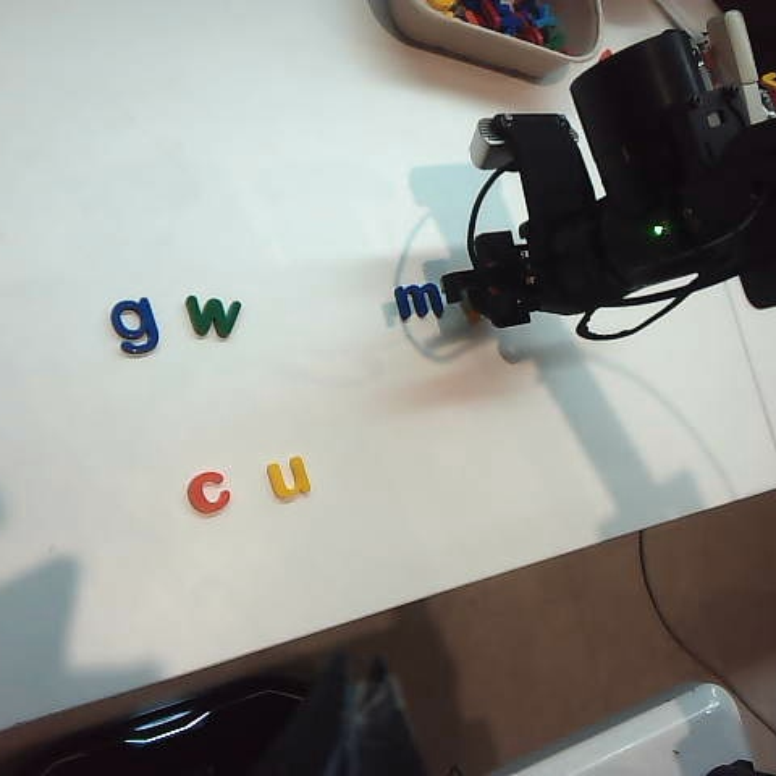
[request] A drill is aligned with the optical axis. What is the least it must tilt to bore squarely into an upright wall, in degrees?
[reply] 64 degrees
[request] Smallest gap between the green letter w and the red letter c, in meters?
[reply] 0.084 m
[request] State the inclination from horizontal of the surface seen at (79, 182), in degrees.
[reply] 0 degrees
